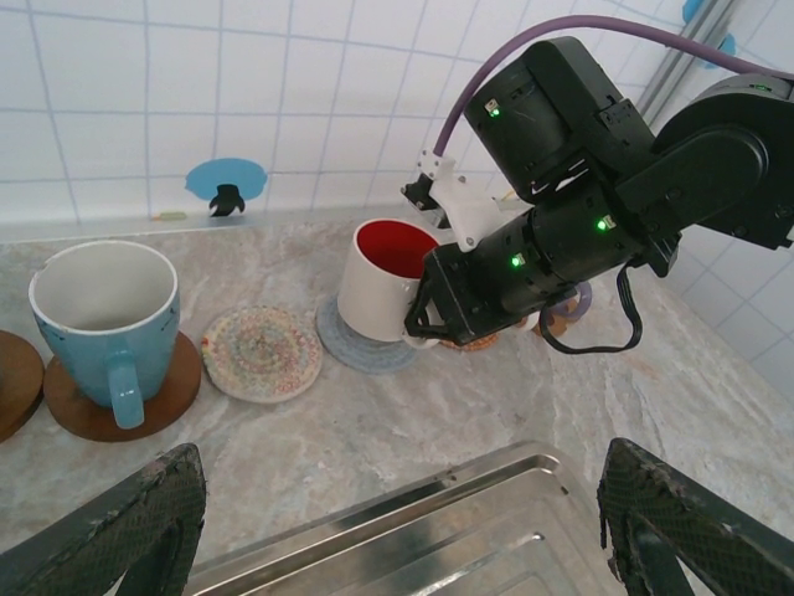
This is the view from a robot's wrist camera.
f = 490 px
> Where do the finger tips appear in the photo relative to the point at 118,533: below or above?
above
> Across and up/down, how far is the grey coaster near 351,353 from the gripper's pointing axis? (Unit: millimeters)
44mm left and 182mm down
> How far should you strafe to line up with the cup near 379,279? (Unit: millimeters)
16mm left
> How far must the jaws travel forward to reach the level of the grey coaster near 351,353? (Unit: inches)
12.4in
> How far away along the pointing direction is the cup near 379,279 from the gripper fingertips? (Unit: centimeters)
28.2cm
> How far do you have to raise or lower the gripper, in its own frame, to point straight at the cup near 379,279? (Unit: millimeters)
91mm down
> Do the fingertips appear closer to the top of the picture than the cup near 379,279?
no
